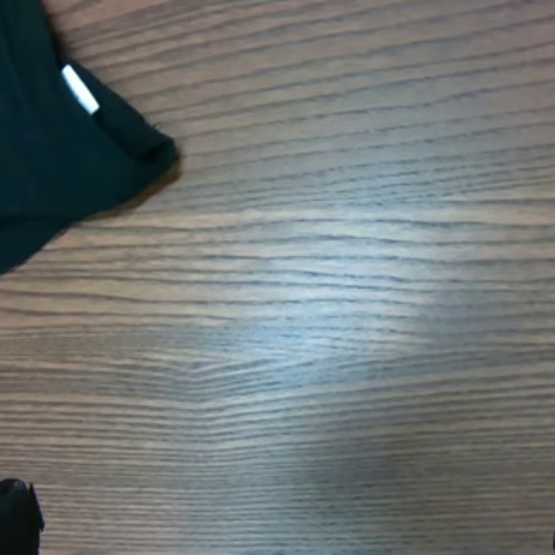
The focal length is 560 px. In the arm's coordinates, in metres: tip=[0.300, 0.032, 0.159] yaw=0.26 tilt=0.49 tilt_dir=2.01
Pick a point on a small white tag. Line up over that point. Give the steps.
Small white tag: pixel (79, 88)
Spot straight below the gripper: (332, 398)
Gap right in the image: about -0.126 m
Gap up in the image: about 0.152 m
Image right, in the arm's axes = (cos(yaw), sin(yaw)) = (cos(0.26), sin(0.26)) = (0.966, 0.257)
Image up, in the arm's axes = (-sin(yaw), cos(yaw)) = (-0.257, 0.966)
Move = gap right * image right + gap up * image up = -0.126 * (0.966, 0.257) + 0.152 * (-0.257, 0.966) = (-0.161, 0.114) m
Goal = tip + move = (0.300, 0.032) + (-0.161, 0.114) = (0.139, 0.146) m
Length of the move = sqrt((-0.161)^2 + 0.114^2) = 0.197 m
Lined up to begin with (within 0.02 m)? 0.197 >= 0.02, so no
